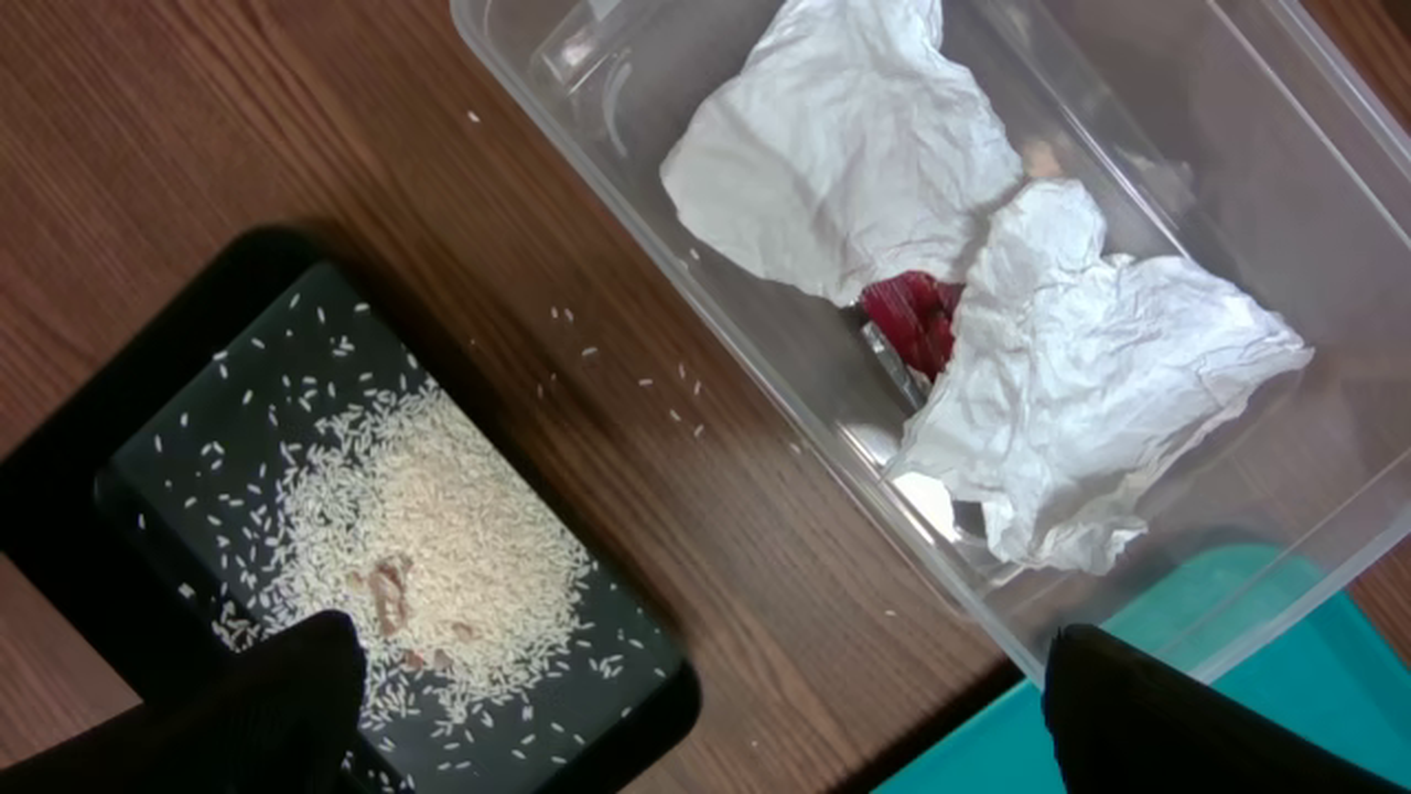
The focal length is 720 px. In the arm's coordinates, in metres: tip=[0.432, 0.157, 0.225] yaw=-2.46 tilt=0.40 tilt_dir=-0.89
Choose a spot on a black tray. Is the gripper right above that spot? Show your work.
Black tray: at (111, 543)
Spot straight below the gripper: (705, 443)
Gap right in the picture ≈ -0.276 m
Gap up in the picture ≈ -0.052 m
Picture right, in the arm's axes = (cos(yaw), sin(yaw)) = (cos(-2.46), sin(-2.46)) = (-0.777, -0.630)
Picture up, in the arm's axes = (-sin(yaw), cos(yaw)) = (0.630, -0.777)
Move = gap right × picture right + gap up × picture up = -0.276 × (-0.777, -0.630) + (-0.052) × (0.630, -0.777) = (0.182, 0.214) m
New position = tip + move = (0.432, 0.157) + (0.182, 0.214) = (0.614, 0.371) m
Distance to move = √(0.182² + 0.214²) = 0.281 m
Lined up (within 0.02 m)? 0.281 ≥ 0.02, so no
